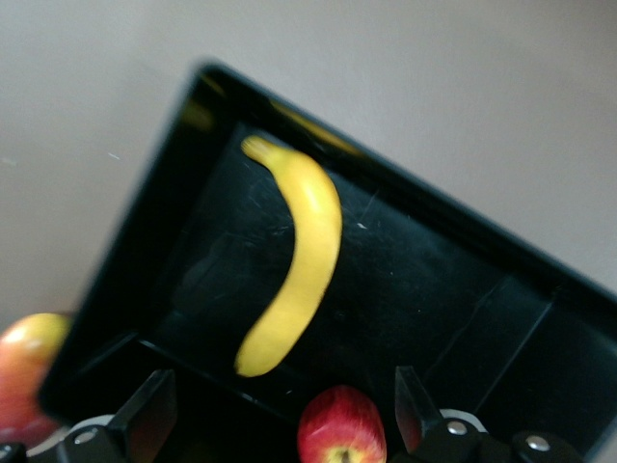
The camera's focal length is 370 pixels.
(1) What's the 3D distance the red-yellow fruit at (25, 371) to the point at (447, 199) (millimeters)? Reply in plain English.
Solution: A straight line from the red-yellow fruit at (25, 371) to the point at (447, 199) would be 330mm long.
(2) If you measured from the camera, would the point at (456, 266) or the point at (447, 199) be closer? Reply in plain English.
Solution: For the point at (456, 266) versus the point at (447, 199), closer to the camera is the point at (447, 199).
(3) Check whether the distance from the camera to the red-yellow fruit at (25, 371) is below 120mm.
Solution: no
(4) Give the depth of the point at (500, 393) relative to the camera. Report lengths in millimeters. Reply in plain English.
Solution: Relative to the camera, the point at (500, 393) sits at a depth of 320mm.
